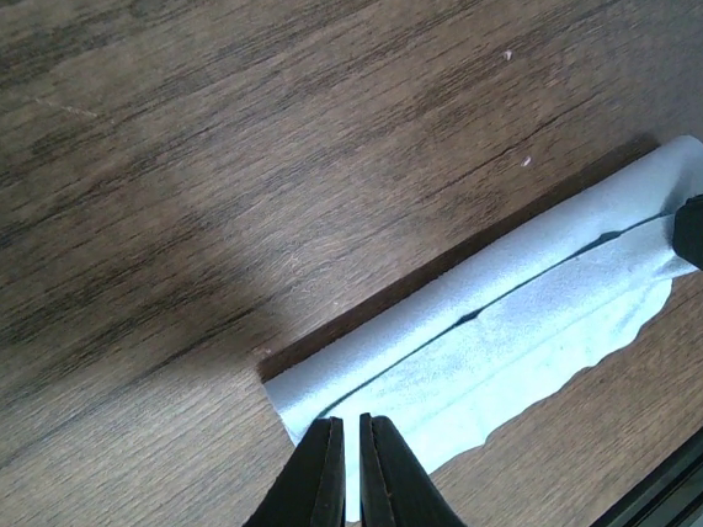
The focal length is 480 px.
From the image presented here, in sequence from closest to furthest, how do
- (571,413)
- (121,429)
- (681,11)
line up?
(121,429), (681,11), (571,413)

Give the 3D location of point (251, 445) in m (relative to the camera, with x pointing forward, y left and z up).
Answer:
(0.119, 0.025, -0.045)

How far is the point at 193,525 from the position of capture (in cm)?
11.9

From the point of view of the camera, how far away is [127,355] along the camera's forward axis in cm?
9.9

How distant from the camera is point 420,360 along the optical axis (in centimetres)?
12.5

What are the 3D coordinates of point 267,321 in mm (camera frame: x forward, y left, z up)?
(110, 19, -13)

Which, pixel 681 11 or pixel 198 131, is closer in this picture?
pixel 198 131

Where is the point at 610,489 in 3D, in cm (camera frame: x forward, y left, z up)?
(20.4, -11.1, -9.7)

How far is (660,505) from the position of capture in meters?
0.226

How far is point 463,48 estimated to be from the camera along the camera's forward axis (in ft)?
0.361

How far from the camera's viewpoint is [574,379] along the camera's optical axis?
16.8cm

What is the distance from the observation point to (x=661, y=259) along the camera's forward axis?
0.473 ft

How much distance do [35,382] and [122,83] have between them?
2.35 inches

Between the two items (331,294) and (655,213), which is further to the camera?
(655,213)

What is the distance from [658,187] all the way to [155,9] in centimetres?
13.7

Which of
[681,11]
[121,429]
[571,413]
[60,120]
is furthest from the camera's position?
[571,413]

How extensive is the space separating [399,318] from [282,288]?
0.031m

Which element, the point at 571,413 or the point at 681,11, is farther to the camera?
the point at 571,413

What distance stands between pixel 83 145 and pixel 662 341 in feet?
0.663

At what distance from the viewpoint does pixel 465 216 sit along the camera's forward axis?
125 millimetres

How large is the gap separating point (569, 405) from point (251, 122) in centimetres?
14.7

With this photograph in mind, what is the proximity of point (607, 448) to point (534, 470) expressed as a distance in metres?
0.040

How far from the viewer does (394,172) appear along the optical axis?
113 mm
